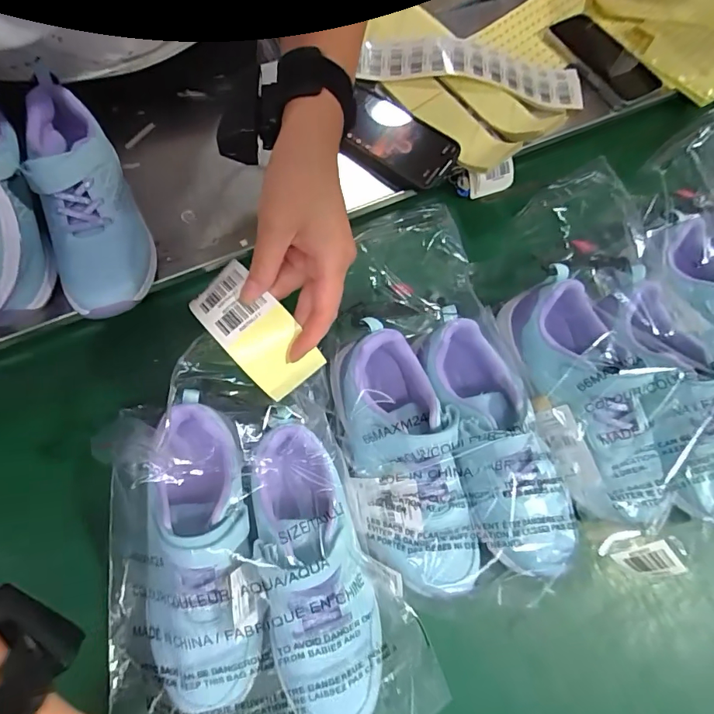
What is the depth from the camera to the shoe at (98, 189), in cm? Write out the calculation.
Edge pixels: (39, 61), (124, 312)
Real size across the line of sight ~ 25.4 cm
Apparent size = sqrt((124 - 39)**2 + (312 - 61)**2) = 265 px
Focal length ~ 460 px
Distance from the camera = focal length * real size / apparent size = 460 * 25.4 / 265 = 44.1 cm
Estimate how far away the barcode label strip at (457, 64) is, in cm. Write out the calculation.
Edge pixels: (361, 51), (580, 87)
Real size across the line of sight ~ 28.5 cm
Apparent size = sqrt((580 - 361)**2 + (87 - 51)**2) = 222 px
Distance from the camera = focal length * real size / apparent size = 460 * 28.5 / 222 = 59.1 cm
